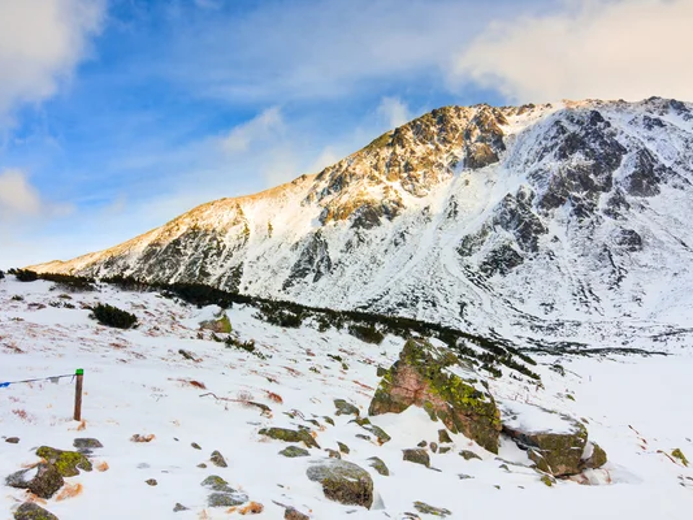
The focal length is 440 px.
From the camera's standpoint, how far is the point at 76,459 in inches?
170

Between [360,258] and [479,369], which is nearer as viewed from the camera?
[479,369]

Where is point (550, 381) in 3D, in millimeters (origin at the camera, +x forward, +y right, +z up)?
(19145, 8891, -5304)

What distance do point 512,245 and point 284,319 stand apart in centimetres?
5794

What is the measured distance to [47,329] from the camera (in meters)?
11.1

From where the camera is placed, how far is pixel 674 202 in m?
75.9

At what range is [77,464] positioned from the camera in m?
4.27

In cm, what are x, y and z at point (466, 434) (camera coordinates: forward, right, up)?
(857, 234, -342)

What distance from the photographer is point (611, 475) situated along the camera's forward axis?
832 cm

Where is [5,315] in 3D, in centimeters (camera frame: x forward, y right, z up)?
(1203, -942, -153)

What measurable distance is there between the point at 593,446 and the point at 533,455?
4.35 feet

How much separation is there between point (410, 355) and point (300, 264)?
217 ft

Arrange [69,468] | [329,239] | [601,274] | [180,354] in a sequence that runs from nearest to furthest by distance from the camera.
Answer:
[69,468]
[180,354]
[601,274]
[329,239]

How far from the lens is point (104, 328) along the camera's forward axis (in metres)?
12.6

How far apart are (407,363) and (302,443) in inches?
133

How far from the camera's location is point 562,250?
223ft

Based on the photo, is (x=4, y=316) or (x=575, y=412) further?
(x=575, y=412)

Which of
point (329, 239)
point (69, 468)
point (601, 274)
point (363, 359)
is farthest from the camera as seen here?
point (329, 239)

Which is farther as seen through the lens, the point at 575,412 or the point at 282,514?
the point at 575,412

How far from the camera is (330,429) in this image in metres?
7.60

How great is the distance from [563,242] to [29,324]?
72418 millimetres

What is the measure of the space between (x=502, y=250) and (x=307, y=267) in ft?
103

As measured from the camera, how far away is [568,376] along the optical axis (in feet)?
70.0
